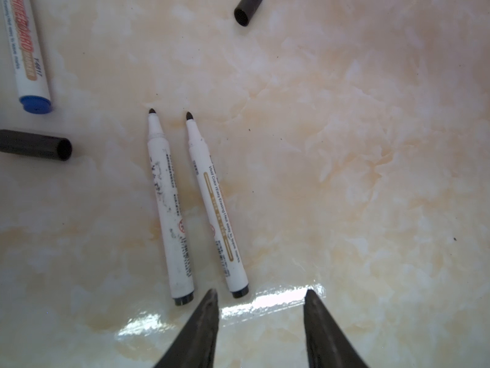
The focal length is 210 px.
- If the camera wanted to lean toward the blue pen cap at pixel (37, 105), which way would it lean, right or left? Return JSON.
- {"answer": "left"}
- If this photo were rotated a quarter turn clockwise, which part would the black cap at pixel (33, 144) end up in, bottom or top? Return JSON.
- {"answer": "top"}
